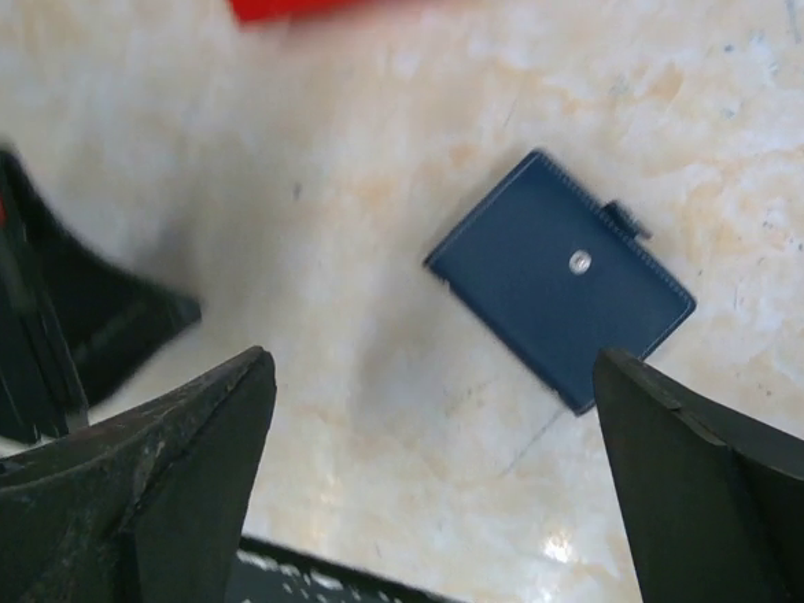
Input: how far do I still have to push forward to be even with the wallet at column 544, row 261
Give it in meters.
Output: 0.101
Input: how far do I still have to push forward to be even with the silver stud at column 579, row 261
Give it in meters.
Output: 0.100
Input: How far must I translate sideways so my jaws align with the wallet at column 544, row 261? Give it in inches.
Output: right: 1.8
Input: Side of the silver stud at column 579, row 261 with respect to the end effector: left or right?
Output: right
